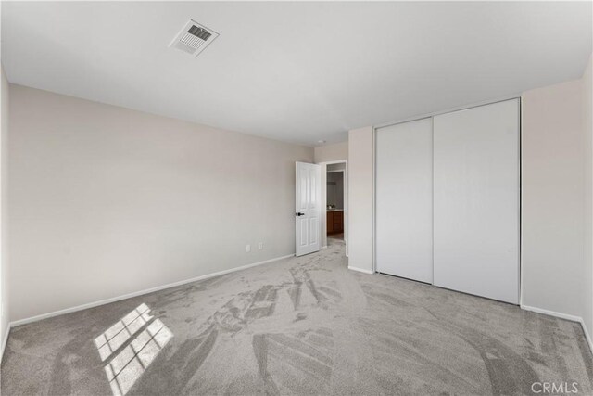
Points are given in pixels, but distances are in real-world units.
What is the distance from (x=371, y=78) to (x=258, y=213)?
3.12 meters

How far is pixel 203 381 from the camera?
70.2 inches

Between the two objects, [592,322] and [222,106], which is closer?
[592,322]

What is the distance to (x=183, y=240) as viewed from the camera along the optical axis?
383cm

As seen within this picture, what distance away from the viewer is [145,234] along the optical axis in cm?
343

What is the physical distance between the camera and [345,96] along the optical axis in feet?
9.89

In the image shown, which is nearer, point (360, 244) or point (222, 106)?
point (222, 106)

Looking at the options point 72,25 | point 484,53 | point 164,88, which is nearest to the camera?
point 72,25

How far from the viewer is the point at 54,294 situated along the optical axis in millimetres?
2779

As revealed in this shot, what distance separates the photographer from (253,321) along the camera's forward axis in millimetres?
2625

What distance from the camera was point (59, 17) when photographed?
167 centimetres

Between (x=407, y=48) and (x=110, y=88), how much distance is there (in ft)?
9.67

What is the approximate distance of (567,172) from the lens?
8.65 feet

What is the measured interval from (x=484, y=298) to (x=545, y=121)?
2151mm

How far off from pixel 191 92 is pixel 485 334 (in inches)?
152

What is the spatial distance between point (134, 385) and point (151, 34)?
247 centimetres

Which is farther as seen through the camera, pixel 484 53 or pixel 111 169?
pixel 111 169

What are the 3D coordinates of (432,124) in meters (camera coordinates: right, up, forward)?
(1.94, 1.05, 3.65)

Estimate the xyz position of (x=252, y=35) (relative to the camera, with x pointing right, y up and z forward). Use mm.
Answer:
(-321, 1181, 1857)

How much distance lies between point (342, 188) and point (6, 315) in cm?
877

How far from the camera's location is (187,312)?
284 cm

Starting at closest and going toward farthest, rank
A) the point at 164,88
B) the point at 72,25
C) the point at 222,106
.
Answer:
the point at 72,25
the point at 164,88
the point at 222,106

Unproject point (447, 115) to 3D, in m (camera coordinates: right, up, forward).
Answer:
(2.05, 1.13, 3.48)
